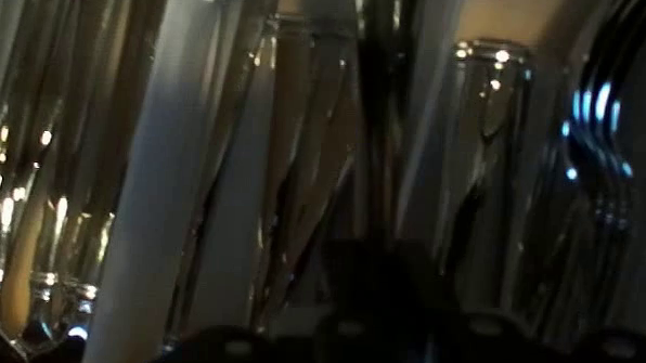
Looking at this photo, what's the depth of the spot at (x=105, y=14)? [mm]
About 242 mm.
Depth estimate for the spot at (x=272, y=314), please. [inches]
About 9.4 in.
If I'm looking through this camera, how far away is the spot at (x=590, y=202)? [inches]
About 8.7 in.
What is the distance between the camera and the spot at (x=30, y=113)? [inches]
About 9.6 in.
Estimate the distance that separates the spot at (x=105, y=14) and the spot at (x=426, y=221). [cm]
About 11.5 cm.
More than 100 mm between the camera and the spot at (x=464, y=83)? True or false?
True.
